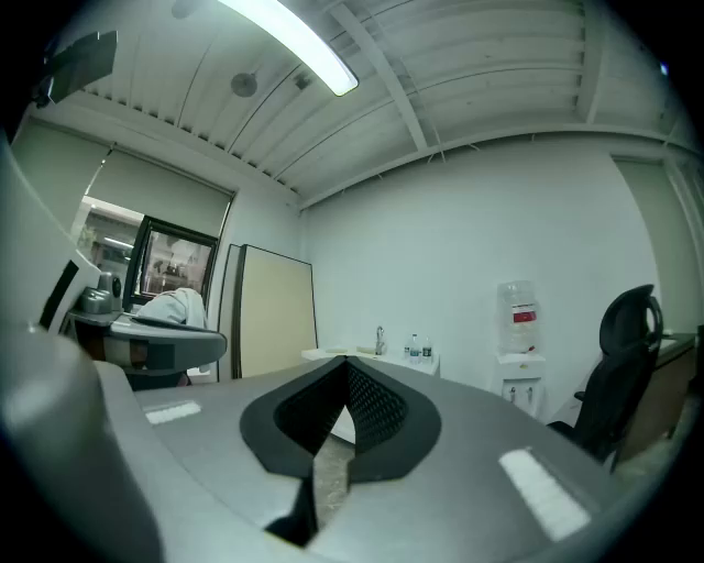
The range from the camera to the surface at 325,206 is 7.7ft.
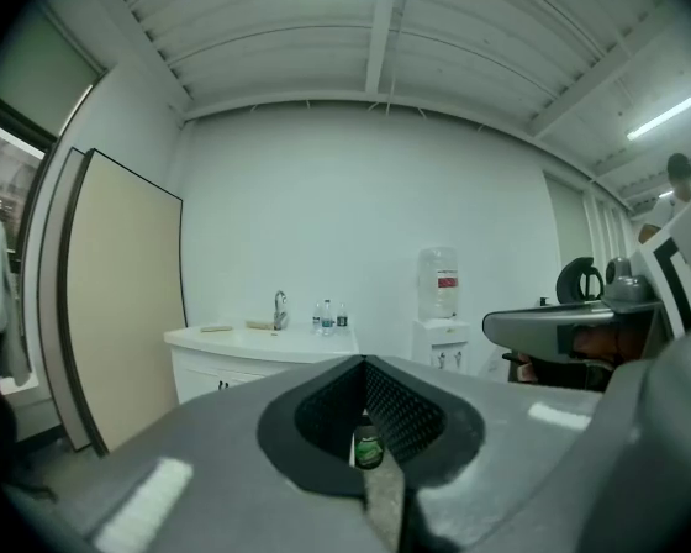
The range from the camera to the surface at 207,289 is 4.2ft.
